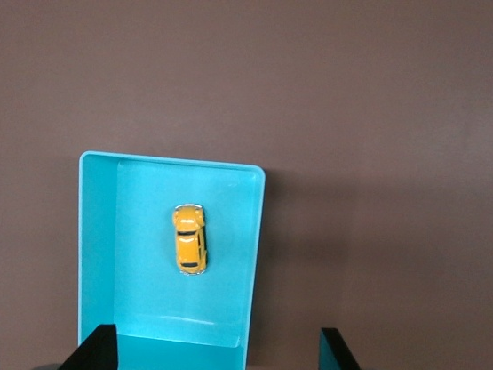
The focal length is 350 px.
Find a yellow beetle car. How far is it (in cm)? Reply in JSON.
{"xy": [187, 215], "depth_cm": 52.7}
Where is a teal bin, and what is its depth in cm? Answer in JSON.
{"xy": [183, 325], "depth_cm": 58.5}
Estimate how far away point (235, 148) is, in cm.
53.5
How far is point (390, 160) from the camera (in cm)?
52.4
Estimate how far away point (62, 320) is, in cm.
59.6
